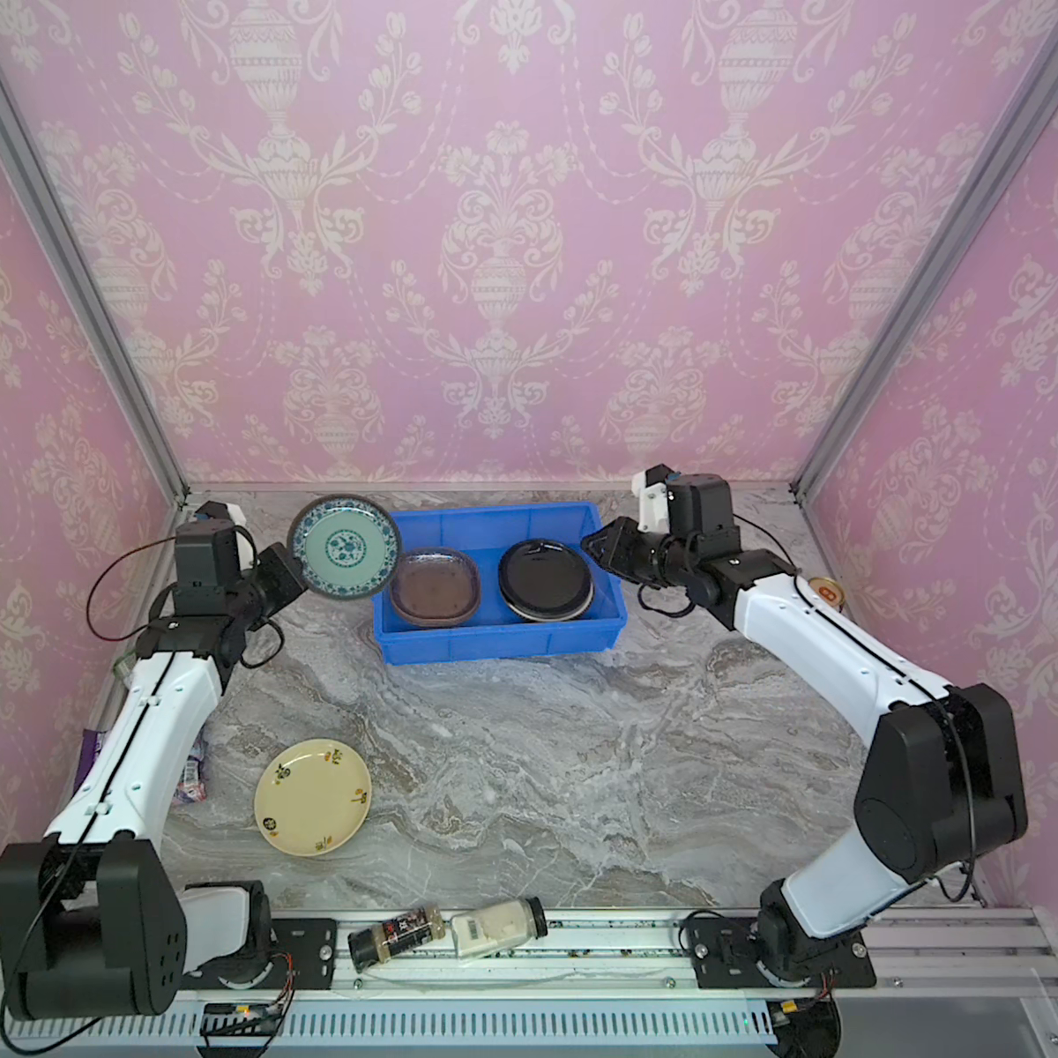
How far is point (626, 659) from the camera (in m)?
1.007
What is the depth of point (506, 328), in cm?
101.2
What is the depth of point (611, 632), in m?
0.969
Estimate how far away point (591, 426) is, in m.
1.164
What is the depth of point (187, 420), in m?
1.163
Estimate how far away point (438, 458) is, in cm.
122.6
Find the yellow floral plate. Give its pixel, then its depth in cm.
(312, 796), 86.8 cm
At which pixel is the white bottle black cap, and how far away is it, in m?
(500, 927), 0.746 m
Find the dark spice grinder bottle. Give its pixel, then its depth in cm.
(368, 948), 73.1 cm
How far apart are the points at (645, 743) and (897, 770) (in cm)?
48.0
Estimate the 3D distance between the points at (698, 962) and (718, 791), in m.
0.210
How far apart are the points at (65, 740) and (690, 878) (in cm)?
86.9
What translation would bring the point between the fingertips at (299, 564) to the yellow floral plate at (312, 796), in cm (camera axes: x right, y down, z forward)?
1.4, 30.8, 1.7
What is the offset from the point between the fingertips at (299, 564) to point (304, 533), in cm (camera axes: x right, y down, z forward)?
0.2, -4.1, 2.1
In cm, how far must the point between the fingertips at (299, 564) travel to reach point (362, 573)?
8.3
